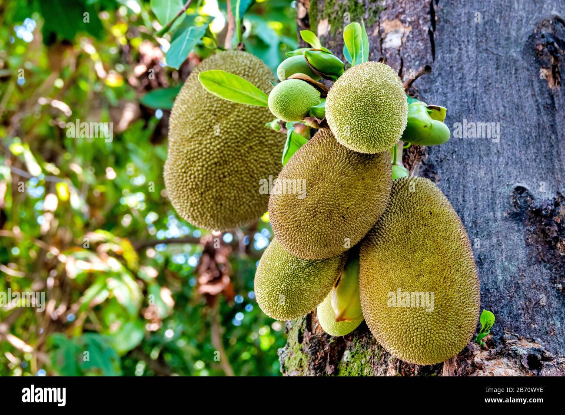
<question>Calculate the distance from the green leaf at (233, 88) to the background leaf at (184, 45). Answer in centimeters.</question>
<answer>About 32.7 cm.</answer>
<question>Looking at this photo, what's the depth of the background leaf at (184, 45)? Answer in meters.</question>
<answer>I'd say 1.516 m.</answer>
